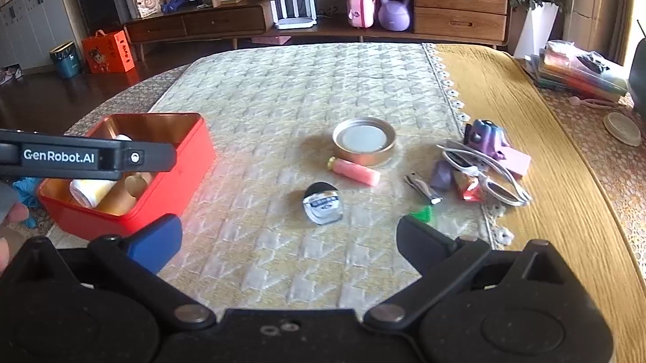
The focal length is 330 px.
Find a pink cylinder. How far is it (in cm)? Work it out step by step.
Position in the image: (356, 172)
Edges: (328, 162), (379, 181)
Span in the image = √((379 − 328)² + (181 − 162)²) = 54 px
Physical span ≈ 6.2 cm
Depth = focal length × physical span ÷ span in the image = 330 × 6.2 ÷ 54 = 37.9 cm
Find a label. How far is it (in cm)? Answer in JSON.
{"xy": [323, 203], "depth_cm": 32.0}
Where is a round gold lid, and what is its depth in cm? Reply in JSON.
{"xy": [364, 142], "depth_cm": 38.2}
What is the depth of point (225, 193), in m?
0.373
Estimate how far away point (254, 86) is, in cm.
58.5
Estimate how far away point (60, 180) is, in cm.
36.4
